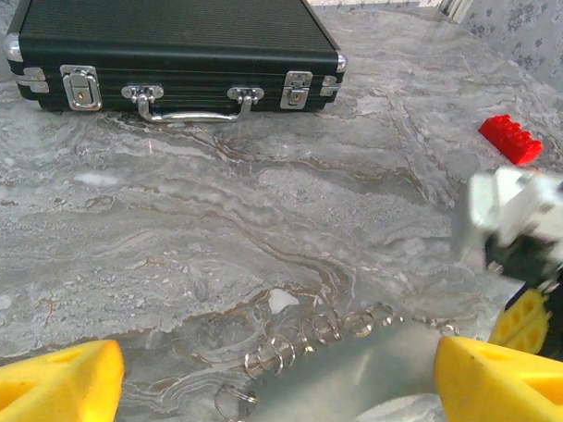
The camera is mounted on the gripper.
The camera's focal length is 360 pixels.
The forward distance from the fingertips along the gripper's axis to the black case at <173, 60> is 27.1 cm.
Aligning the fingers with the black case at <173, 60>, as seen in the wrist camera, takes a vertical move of 6.4 cm up.
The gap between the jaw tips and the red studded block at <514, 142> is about 44.3 cm.
